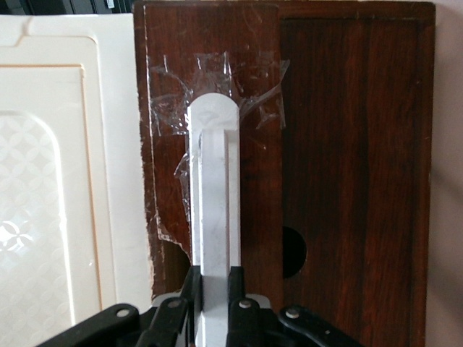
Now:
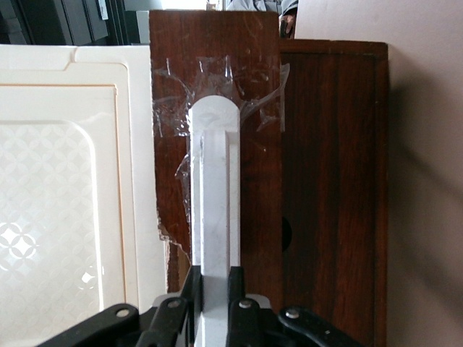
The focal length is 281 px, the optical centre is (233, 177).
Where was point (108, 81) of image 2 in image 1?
[72, 60]
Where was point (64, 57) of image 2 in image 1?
[15, 29]
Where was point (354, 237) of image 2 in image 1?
[385, 255]
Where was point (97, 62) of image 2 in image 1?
[57, 36]
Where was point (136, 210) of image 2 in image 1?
[112, 222]
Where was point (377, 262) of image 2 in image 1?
[414, 286]
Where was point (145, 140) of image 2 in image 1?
[122, 135]
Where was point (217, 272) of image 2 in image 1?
moved
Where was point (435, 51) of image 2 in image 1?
out of view
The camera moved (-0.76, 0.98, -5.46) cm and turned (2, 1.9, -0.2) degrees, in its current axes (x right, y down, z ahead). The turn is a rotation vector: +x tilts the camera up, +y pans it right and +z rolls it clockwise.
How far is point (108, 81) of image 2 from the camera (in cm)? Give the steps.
Same point in image 1: (72, 60)
Lens distortion: small
Corrected for the turn = (72, 60) rotated by (-2, -1.9, 0.2) degrees = (62, 69)
Shift in x = 62 - 108 = -46 px
Pixels from centre = 62 - 233 = -171 px
Depth = (focal length · move right - pixels from centre · move ahead) / shift = (281 · (-0.76) - (-171) · (-5.46)) / (-46) = (-213.56 - 933.66) / (-46) = -1147.22 / (-46) = 24.9 cm
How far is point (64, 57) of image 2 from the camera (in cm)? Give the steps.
Same point in image 1: (15, 29)
Lens distortion: small
Corrected for the turn = (15, 29) rotated by (-2, -1.9, 0.2) degrees = (4, 37)
Shift in x = 4 - 64 = -60 px
Pixels from centre = 4 - 233 = -229 px
Depth = (focal length · move right - pixels from centre · move ahead) / shift = (281 · (-0.76) - (-229) · (-5.46)) / (-60) = (-213.56 - 1250.34) / (-60) = -1463.9 / (-60) = 24.4 cm
